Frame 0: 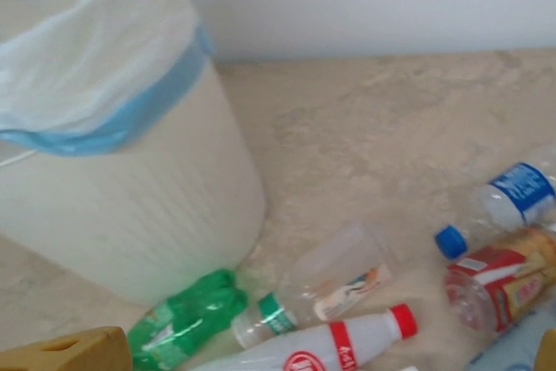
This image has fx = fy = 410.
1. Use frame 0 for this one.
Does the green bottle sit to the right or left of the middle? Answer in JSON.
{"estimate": "left"}
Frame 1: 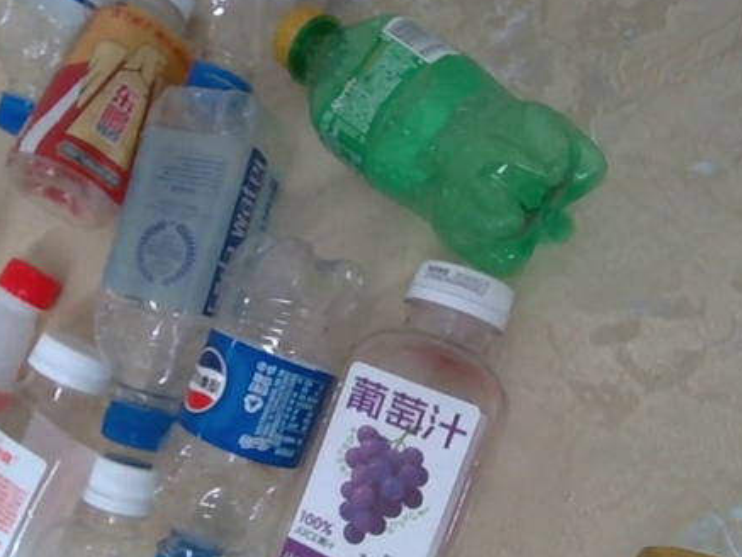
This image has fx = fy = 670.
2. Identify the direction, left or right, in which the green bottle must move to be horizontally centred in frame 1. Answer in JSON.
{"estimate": "left"}
